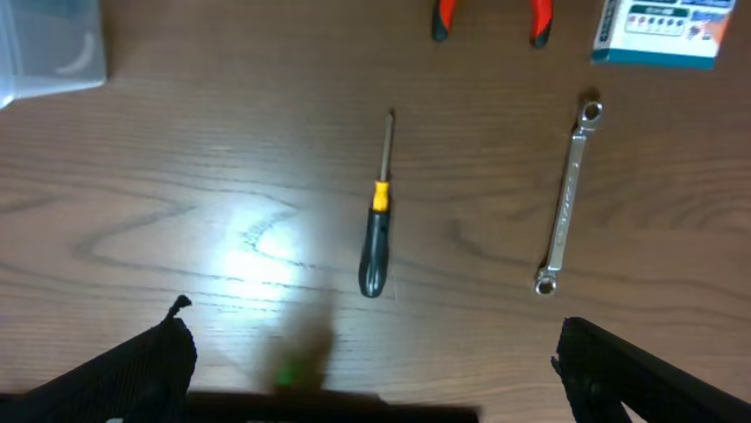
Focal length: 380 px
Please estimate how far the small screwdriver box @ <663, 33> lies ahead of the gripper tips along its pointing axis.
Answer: About 0.21 m along the axis.
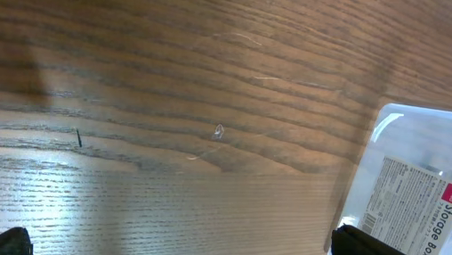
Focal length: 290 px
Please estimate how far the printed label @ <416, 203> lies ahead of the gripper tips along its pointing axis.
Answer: About 0.10 m along the axis.
